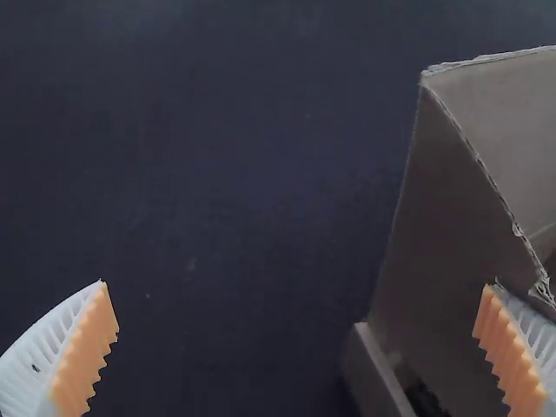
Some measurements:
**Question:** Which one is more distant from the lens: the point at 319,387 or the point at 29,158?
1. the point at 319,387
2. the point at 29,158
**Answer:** 2

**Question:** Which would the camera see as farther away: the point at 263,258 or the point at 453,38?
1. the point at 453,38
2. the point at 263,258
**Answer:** 1

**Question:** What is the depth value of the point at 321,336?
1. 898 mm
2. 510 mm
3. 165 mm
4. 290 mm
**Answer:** 4

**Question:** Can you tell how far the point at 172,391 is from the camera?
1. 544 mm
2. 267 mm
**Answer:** 2

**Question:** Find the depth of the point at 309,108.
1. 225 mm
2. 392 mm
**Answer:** 2

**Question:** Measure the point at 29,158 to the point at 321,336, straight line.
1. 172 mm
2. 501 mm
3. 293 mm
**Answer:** 3

